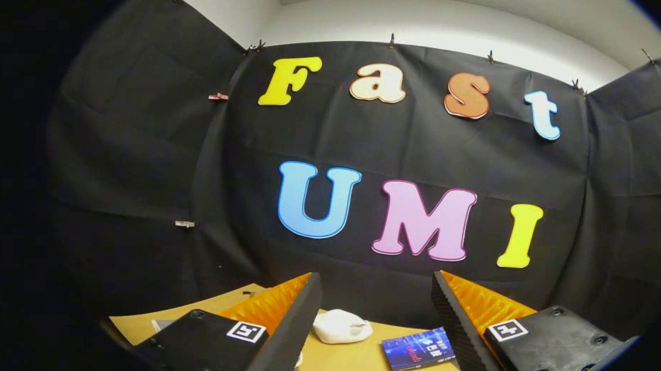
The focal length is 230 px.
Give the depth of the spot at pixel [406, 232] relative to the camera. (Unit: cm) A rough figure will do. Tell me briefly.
It's 79 centimetres away.

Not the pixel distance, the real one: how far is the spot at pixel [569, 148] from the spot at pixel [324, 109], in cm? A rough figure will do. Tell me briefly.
Roughly 113 centimetres in a straight line.

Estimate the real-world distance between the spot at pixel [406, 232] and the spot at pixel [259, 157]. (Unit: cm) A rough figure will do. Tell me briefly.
~72 centimetres

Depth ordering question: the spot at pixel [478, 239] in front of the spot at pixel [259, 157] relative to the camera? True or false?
true

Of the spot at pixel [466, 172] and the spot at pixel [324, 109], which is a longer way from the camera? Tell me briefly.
Probably the spot at pixel [324, 109].

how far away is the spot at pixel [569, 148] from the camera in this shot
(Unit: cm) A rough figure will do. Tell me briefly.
I'd say 60 centimetres.

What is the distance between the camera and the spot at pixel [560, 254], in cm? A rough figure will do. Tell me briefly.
I'd say 58 centimetres.

